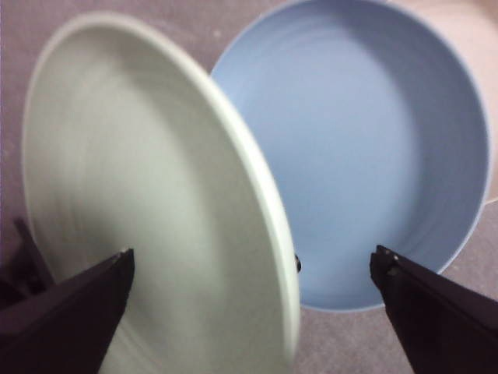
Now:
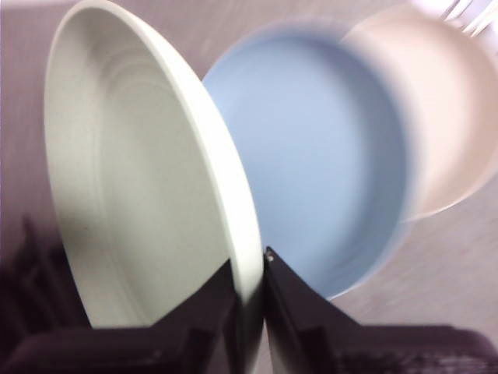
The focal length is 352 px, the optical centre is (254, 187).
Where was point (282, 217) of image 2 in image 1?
[311, 217]
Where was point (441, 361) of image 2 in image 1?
on the gripper
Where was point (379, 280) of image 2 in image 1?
hidden
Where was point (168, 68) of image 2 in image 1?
moved
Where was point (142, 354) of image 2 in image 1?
on the gripper
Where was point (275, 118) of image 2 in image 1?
[300, 103]
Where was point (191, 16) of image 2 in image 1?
[199, 3]
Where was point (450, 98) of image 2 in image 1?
out of view
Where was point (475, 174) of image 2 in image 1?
out of view
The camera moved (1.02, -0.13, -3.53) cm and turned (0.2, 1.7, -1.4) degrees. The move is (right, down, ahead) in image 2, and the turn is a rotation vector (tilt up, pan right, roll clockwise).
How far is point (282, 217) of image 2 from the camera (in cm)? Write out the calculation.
Same point in image 1: (311, 217)
Lens distortion: small
Corrected for the turn = (311, 217) rotated by (-0.2, -1.7, 1.4) degrees = (300, 219)
Disparity in x = 300 - 282 = 18 px
Pixels from centre = 300 - 254 = 46 px
Depth = (focal length * move right - pixels from centre * move ahead) / disparity = (352 * 1.02 - 46 * (-3.53)) / 18 = (359.04 - (-162.38)) / 18 = 521.42 / 18 = 29.0 cm
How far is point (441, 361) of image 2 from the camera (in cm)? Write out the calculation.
Same point in image 1: it moves with the camera, so can't triangulate
Depth ~ 5.2 cm
